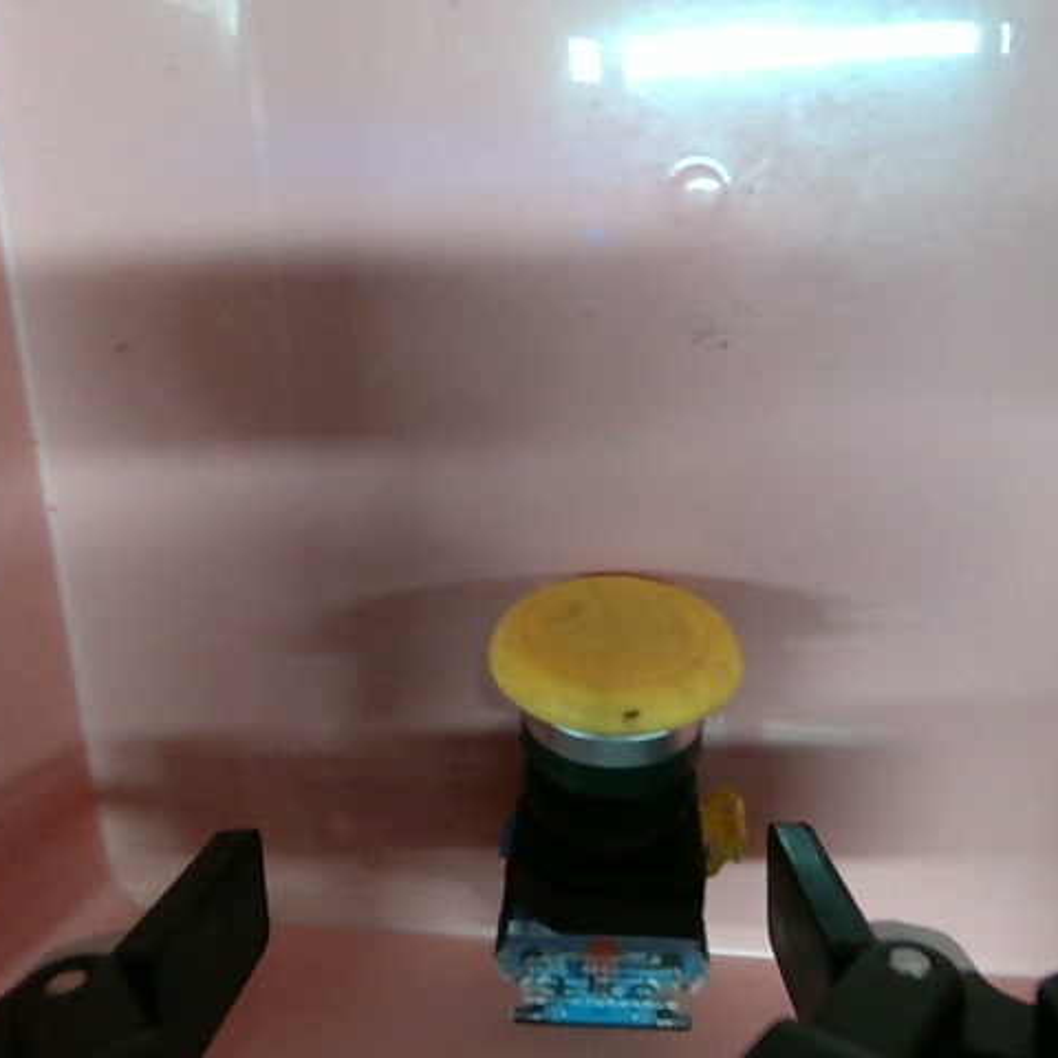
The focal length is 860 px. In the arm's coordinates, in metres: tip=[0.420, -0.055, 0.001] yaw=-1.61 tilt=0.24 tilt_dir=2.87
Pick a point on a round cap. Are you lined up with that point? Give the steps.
Round cap: pixel (609, 651)
Spot straight below the gripper: (517, 843)
Error right in the image ~ 0.017 m
Error up in the image ~ 0.053 m
Image right, in the arm's axes = (cos(yaw), sin(yaw)) = (cos(-1.61), sin(-1.61)) = (-0.039, -0.999)
Image up, in the arm's axes = (-sin(yaw), cos(yaw)) = (0.999, -0.039)
Move = error right * image right + error up * image up = 0.017 * (-0.039, -0.999) + 0.053 * (0.999, -0.039) = (0.052, -0.019) m
New position = tip + move = (0.420, -0.055) + (0.052, -0.019) = (0.472, -0.074) m
Length of the move = sqrt(0.052**2 + (-0.019)**2) = 0.055 m
Lined up (within 0.02 m)? 0.055 >= 0.02, so no
